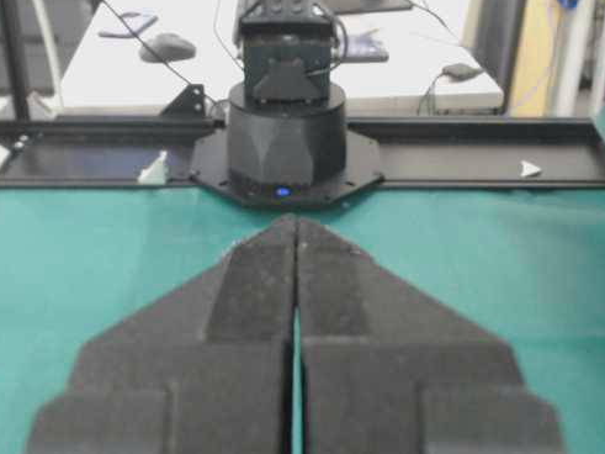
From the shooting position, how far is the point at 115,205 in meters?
0.788

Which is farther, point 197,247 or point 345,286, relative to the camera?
point 197,247

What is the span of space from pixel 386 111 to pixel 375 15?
41.6 centimetres

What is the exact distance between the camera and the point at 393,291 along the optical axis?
112 millimetres

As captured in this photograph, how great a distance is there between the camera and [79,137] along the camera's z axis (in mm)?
932

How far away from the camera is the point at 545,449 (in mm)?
79

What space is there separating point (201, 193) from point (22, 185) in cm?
18.5

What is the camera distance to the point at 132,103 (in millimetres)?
1065

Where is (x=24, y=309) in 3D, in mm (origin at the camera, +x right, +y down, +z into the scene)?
(-223, 66, 640)

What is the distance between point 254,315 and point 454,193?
73.6cm

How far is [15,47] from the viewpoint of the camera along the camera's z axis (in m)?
0.926

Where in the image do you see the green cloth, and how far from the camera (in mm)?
(54, 293), 659 mm

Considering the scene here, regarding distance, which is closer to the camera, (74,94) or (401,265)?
(401,265)

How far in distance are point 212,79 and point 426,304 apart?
41.89 inches

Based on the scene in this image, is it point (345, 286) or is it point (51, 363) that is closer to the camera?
point (345, 286)

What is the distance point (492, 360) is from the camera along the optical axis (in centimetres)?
9.1

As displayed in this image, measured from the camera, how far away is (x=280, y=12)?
73.5cm

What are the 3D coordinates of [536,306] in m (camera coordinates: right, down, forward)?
(0.190, 0.065, 0.653)
